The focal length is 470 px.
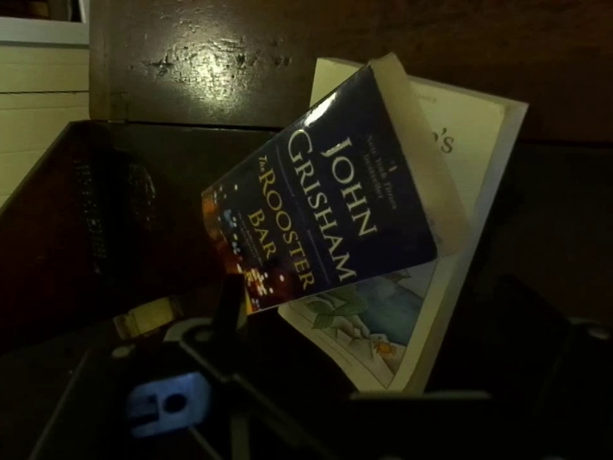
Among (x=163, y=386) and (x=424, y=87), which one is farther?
(x=424, y=87)

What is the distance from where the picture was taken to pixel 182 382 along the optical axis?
111 mm

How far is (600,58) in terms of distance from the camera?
0.731 ft

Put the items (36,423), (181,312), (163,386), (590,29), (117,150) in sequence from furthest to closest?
(117,150) > (181,312) > (36,423) > (590,29) > (163,386)

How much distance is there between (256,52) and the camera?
375 millimetres

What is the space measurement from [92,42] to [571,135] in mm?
550

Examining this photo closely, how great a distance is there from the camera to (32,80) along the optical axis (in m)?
0.913

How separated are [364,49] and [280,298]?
17.5cm

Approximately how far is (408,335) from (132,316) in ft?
0.601

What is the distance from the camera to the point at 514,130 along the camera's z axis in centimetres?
23.5

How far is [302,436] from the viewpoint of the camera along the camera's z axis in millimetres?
78

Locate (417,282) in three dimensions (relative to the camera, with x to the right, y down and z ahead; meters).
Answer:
(0.066, 0.031, 0.281)

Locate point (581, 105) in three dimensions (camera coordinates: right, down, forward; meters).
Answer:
(0.130, -0.059, 0.231)

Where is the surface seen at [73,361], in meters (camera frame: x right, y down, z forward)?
(-0.144, 0.082, 0.283)

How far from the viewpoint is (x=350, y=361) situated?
0.327 meters

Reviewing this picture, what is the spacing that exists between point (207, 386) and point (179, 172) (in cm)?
39.1

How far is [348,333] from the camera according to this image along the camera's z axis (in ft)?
1.070

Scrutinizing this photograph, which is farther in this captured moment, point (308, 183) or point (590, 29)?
point (308, 183)

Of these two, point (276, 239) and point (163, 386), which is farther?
point (276, 239)

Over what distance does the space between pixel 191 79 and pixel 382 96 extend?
0.261 metres

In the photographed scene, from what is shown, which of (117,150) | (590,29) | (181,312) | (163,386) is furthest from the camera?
(117,150)

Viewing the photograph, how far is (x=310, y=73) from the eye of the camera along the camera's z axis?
33.9 centimetres

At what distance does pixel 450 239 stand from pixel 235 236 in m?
0.170
